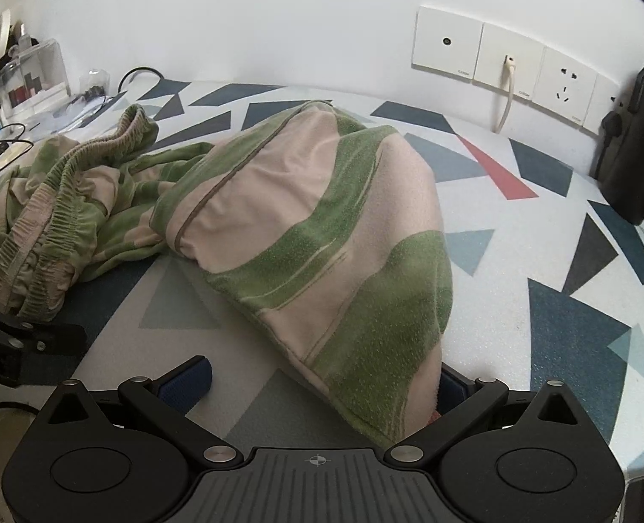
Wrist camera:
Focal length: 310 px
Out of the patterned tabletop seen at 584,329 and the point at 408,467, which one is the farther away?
For the patterned tabletop seen at 584,329 versus the point at 408,467, the deeper object is the patterned tabletop seen at 584,329.

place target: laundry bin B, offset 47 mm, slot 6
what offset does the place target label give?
The offset is 47 mm.

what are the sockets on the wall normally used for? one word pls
Power

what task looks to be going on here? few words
Handling a piece of clothing

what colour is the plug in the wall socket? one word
White

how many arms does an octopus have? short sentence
An octopus has eight arms.

